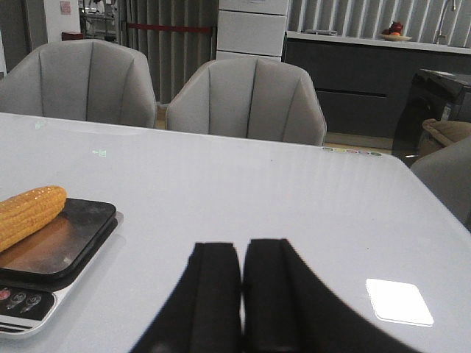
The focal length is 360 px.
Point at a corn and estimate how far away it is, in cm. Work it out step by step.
Pixel: (30, 209)
Edges: (18, 195), (38, 230)
Size in pixels = √((38 - 18)² + (230 - 195)²) = 40 px
Actual size ≈ 4.2 cm
Distance from the camera = focal length × actual size / size in pixels = 360 × 4.2 / 40 = 37.8 cm
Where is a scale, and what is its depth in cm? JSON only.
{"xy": [43, 266], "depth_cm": 34.3}
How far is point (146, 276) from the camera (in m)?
0.393
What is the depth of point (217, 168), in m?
0.696
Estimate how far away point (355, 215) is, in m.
0.565
